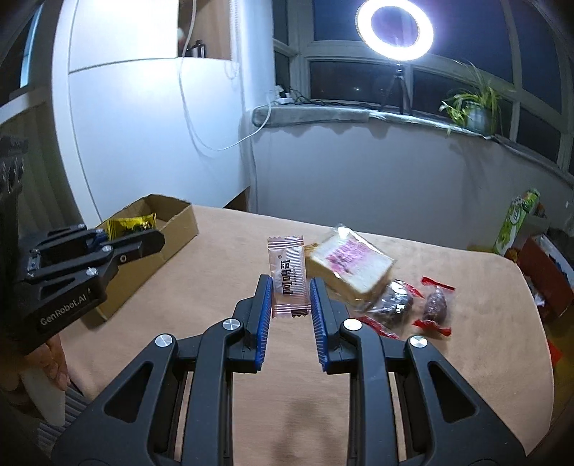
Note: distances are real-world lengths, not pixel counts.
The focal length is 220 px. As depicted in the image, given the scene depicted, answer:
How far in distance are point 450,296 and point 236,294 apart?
291 millimetres

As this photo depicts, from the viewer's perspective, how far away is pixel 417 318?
229 mm

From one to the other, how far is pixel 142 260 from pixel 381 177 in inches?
28.75

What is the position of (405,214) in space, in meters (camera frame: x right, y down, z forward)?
(0.439, -0.046, 0.739)

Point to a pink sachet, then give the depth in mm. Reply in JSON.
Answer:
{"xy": [287, 274], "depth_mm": 126}

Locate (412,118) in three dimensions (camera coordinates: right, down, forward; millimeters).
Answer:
(404, -349, 571)

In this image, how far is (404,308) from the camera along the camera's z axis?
0.22 metres

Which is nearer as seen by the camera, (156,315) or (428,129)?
(156,315)

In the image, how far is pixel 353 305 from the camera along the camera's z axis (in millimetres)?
242

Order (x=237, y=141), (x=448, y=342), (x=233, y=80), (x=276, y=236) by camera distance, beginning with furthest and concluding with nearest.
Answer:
(x=237, y=141), (x=233, y=80), (x=276, y=236), (x=448, y=342)

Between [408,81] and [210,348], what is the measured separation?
1.56 metres

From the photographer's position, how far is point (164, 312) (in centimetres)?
25.0

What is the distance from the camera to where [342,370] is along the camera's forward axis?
6.5cm

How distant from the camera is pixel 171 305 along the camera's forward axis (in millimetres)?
260

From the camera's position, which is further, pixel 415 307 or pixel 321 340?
pixel 415 307

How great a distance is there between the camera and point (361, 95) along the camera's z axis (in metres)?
1.21

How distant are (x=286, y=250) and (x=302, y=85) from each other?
1490mm

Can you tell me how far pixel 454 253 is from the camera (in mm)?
319
